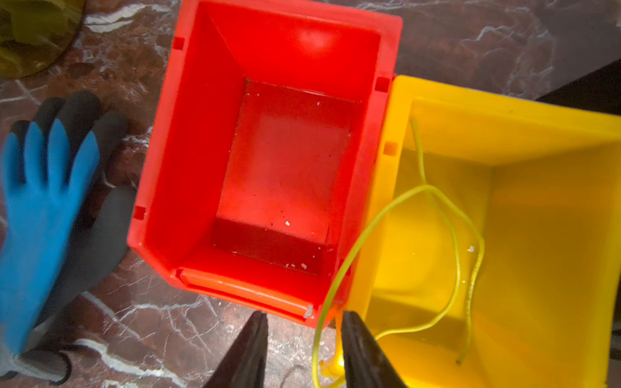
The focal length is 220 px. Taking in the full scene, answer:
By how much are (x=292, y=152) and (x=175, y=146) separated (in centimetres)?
9.2

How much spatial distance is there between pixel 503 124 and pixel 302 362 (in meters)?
0.212

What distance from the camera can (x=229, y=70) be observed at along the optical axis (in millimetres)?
164

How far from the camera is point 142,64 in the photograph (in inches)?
8.12

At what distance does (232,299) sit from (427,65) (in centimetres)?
23.7

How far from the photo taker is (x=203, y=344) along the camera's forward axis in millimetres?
195

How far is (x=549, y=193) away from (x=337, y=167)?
133 millimetres

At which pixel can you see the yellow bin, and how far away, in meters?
(503,104), 0.106 meters

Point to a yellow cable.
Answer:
(386, 209)

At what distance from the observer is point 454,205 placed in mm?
176

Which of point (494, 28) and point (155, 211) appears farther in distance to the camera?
point (494, 28)

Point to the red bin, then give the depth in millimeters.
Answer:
(201, 134), 150 millimeters

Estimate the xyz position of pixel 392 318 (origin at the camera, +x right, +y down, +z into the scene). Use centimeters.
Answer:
(7.4, 9.5, 18.1)

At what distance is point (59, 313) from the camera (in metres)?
0.205

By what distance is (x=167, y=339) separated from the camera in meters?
0.197

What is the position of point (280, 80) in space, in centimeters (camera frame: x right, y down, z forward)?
(-2.0, -9.1, 18.7)

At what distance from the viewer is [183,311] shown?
19.7 cm

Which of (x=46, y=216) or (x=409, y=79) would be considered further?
(x=46, y=216)

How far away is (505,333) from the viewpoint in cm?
14.1

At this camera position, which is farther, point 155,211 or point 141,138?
point 141,138
